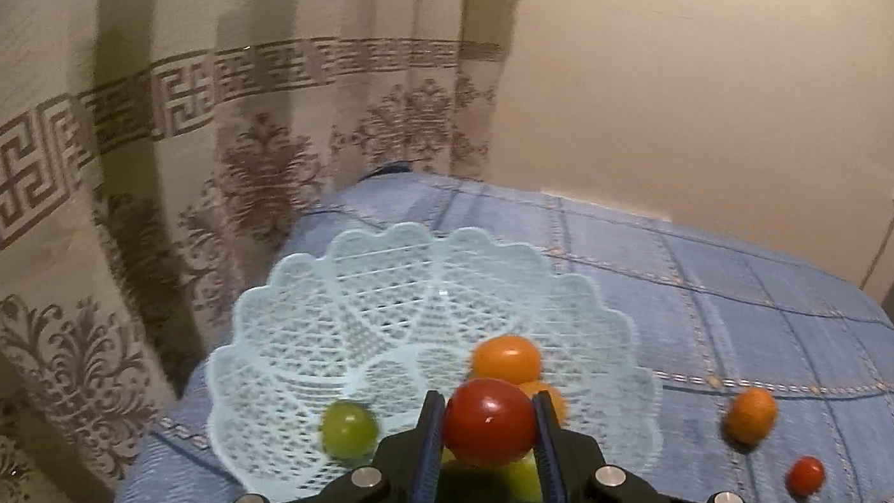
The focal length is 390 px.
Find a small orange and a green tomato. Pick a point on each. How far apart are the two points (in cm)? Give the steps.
Small orange: pixel (508, 358), depth ≈ 20.8 cm
Green tomato: pixel (349, 430), depth ≈ 17.1 cm
Difference in the image plane ≈ 8.2 cm
Depth difference = 20.8 − 17.1 = 3.7 cm
Total distance = √(difference in the image plane² + depth difference²) = √(8.2² + 3.7²) = 9.0 cm
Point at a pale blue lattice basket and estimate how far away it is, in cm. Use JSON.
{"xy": [381, 320], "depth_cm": 24.6}
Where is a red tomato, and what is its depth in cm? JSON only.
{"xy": [487, 418], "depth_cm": 10.4}
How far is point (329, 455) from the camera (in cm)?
17.3
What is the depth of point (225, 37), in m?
0.223
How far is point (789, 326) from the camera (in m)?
0.324
